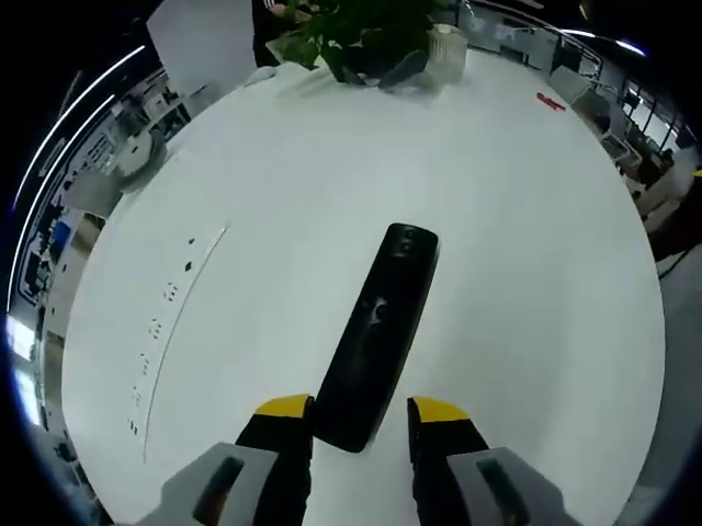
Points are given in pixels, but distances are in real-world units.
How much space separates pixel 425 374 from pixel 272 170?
0.854ft

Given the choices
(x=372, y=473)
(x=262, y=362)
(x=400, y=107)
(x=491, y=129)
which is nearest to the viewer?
(x=372, y=473)

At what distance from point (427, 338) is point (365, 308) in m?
0.046

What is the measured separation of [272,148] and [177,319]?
24.3cm

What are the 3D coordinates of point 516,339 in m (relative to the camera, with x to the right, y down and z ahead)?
(0.111, 0.042, 0.137)

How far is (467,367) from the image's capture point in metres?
0.135

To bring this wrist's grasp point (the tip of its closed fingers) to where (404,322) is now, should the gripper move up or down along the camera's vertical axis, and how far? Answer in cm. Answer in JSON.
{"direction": "up", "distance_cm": 2.5}

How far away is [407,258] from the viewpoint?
15.2 cm

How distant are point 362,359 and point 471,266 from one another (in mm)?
106

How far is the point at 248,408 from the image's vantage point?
136mm

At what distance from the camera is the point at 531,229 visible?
171mm

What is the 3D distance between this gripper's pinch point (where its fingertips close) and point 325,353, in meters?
0.034

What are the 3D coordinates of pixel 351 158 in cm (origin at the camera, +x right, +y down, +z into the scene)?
(-1.2, -13.4, 22.8)

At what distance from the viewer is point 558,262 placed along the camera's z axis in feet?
0.510

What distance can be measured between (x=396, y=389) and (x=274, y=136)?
351mm

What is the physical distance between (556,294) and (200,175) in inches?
18.49

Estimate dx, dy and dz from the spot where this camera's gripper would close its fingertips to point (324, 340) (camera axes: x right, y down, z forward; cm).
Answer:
(-2.4, -1.0, 2.9)

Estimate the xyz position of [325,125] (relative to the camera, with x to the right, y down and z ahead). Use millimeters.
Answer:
(-53, -219, 270)

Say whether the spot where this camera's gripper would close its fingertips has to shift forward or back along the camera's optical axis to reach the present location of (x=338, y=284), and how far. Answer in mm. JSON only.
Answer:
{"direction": "forward", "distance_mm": 44}

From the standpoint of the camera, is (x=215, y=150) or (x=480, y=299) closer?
(x=480, y=299)

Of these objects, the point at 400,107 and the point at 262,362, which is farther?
the point at 400,107

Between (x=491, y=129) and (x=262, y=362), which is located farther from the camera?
(x=491, y=129)

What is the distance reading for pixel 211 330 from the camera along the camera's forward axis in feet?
0.536

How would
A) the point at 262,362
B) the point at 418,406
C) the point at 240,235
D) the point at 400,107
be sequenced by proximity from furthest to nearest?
the point at 400,107 > the point at 240,235 > the point at 262,362 > the point at 418,406

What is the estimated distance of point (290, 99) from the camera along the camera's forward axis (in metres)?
0.348

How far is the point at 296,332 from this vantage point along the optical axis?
0.157 metres

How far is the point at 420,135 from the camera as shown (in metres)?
0.238
